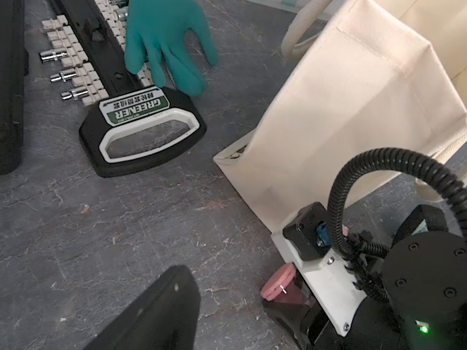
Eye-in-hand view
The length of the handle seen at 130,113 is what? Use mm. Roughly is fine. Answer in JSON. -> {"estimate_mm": 123}
